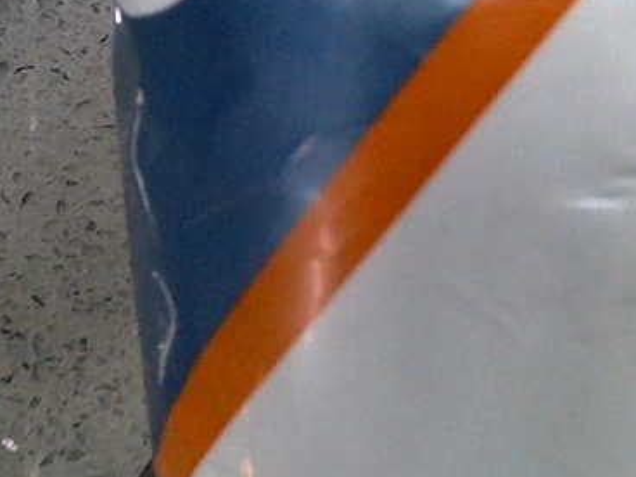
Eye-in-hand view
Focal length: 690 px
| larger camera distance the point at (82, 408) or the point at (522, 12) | the point at (82, 408) |
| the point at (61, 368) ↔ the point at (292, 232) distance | 8.5 cm |
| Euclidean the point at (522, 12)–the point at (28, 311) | 9.8 cm |
